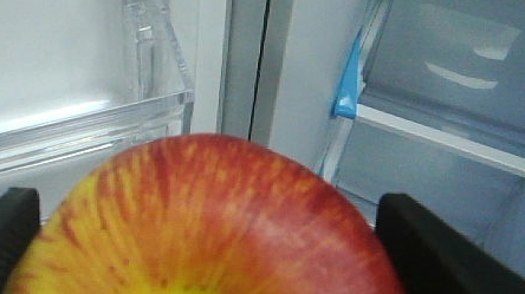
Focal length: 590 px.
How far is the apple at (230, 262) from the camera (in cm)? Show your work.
True span ≈ 5.9 cm
Edges: (20, 262), (389, 262)
Span in pixels = 389 - 20 = 369 px
Depth = focal length · true span / span in pixels = 590 · 5.9 / 369 = 9.4 cm
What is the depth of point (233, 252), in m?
0.089
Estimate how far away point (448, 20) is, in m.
0.901
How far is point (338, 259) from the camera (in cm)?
9.0
